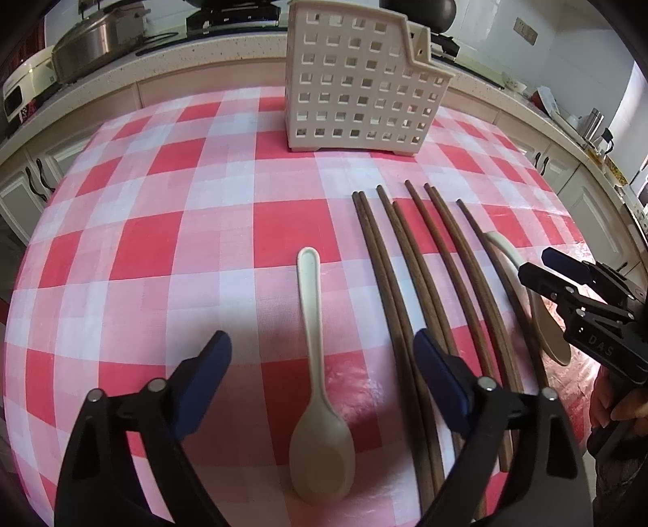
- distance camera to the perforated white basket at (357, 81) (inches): 6
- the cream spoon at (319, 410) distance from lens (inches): 4
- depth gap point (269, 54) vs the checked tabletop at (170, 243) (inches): 4
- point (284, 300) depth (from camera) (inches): 6
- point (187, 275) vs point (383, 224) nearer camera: point (187, 275)
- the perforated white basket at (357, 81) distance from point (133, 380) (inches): 10
